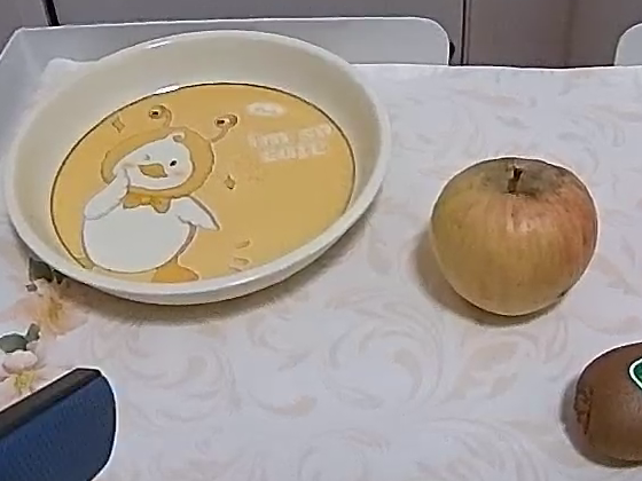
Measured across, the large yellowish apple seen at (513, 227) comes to 71 mm.
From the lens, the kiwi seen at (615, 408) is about 313 mm away.
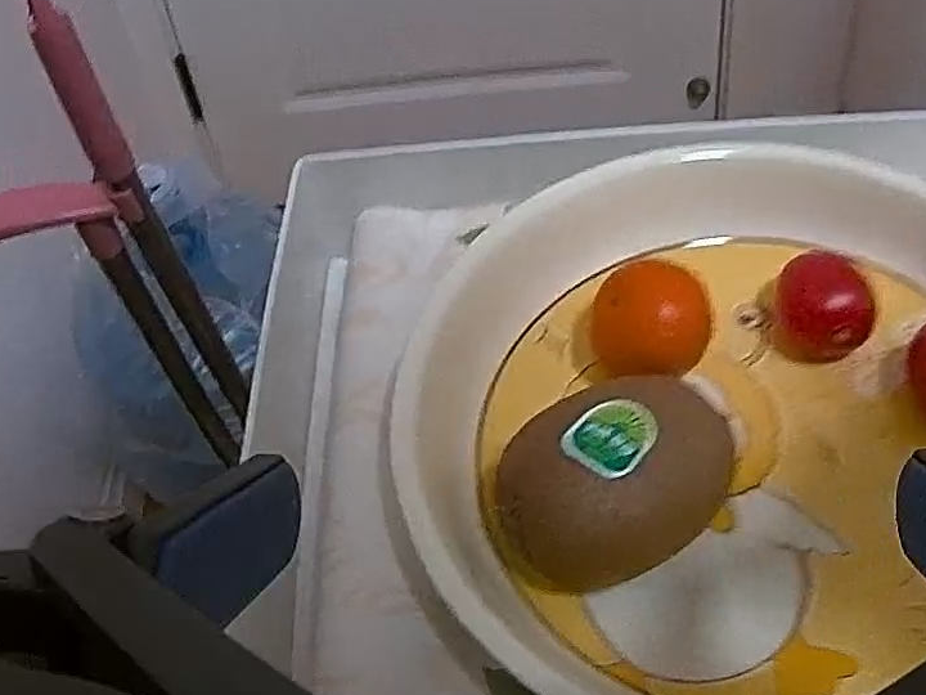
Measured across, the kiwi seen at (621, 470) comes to 64 mm.
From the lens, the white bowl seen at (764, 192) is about 313 mm away.
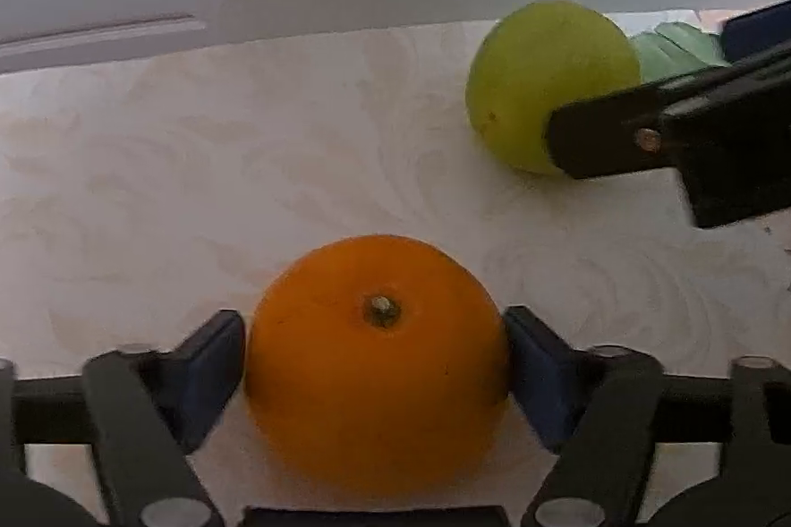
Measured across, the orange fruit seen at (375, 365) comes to 52 mm.
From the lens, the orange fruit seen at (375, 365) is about 117 mm away.
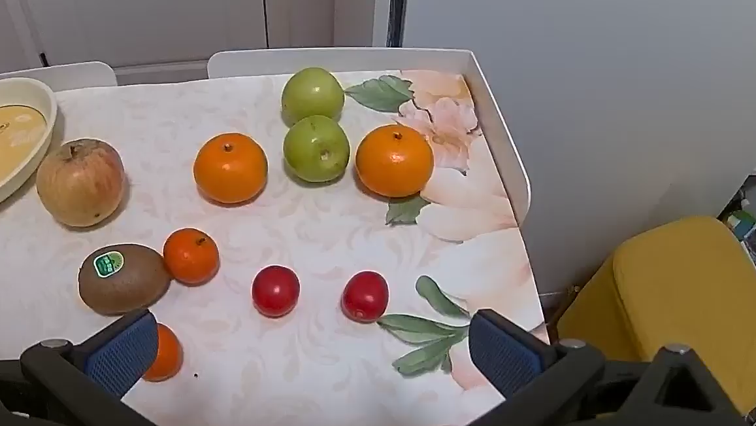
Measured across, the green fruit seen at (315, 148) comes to 52 mm.
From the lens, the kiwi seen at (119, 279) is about 306 mm away.
